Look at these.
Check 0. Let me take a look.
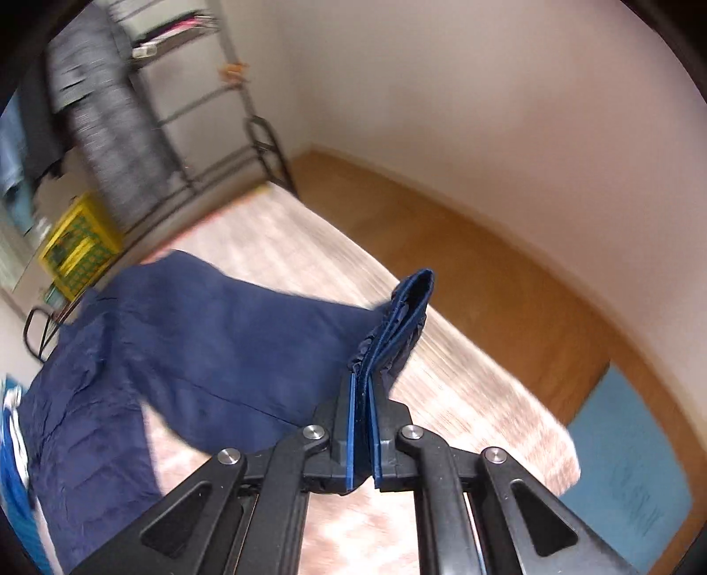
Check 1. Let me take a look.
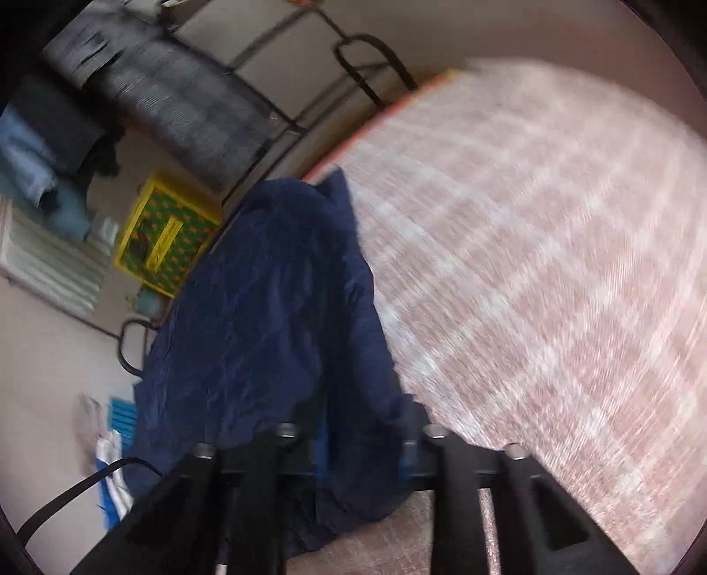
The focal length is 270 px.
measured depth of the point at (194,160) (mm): 505
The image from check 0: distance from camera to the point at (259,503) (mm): 49
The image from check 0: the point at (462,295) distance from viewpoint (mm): 650
